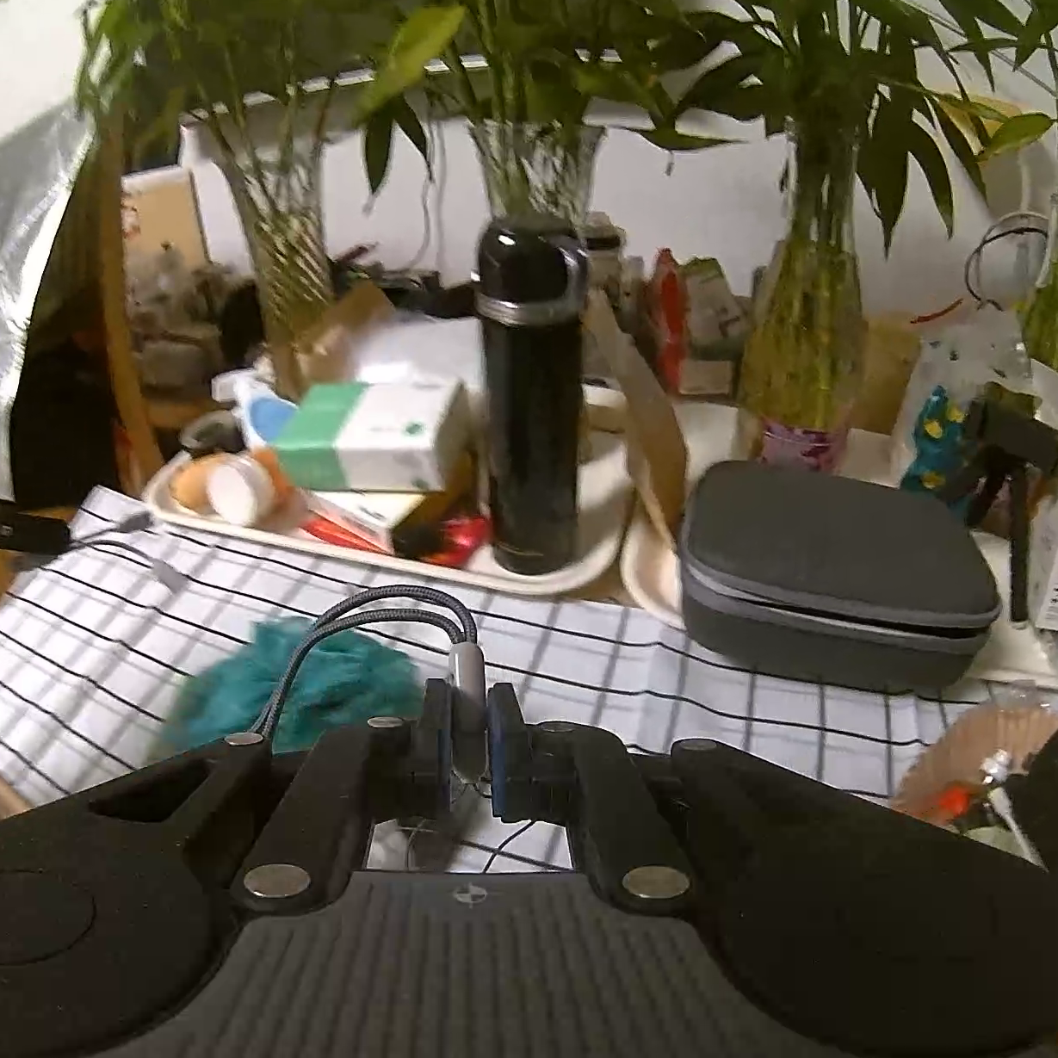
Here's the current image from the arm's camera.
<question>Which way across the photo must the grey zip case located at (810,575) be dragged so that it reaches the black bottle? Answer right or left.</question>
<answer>Left</answer>
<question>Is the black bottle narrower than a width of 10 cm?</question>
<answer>Yes</answer>
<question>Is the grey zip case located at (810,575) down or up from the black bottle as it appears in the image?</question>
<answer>Down</answer>
